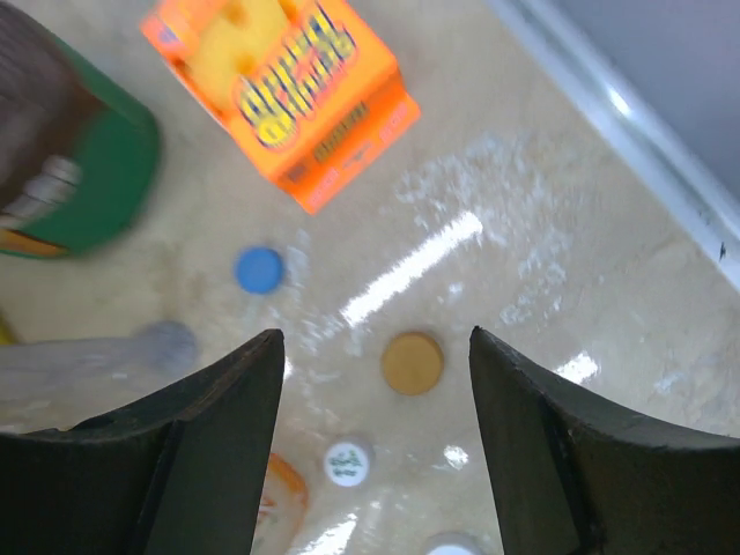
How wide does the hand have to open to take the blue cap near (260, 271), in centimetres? 3.4cm
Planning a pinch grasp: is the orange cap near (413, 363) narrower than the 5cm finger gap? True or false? True
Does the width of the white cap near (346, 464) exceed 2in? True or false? False
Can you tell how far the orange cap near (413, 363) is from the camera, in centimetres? 28.7cm
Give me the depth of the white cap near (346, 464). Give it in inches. 11.5in
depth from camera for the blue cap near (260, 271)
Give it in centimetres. 30.3cm
